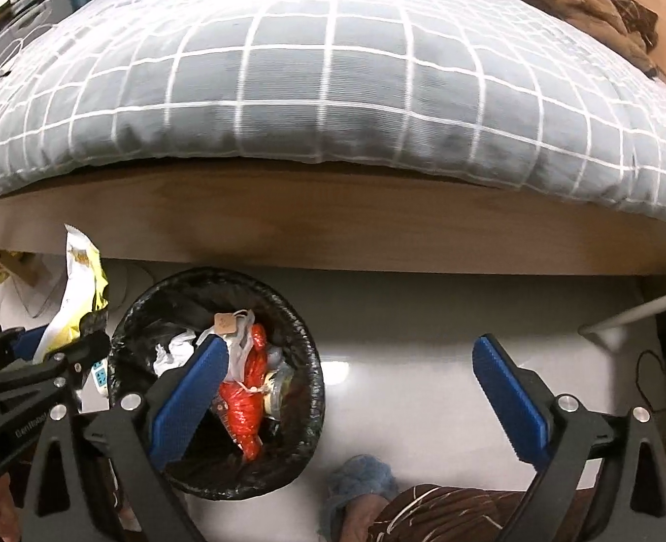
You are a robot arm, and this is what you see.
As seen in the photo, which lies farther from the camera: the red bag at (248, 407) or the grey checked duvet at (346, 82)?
My answer is the red bag.
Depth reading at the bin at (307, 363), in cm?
That's 32.3 centimeters.
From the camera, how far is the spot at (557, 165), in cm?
Approximately 16.5 centimeters.
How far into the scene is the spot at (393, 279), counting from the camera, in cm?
I'd say 63.7 centimeters.
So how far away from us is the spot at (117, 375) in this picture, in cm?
It's 30.2 centimeters away.
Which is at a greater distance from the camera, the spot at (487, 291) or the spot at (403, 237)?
The spot at (487, 291) is further.
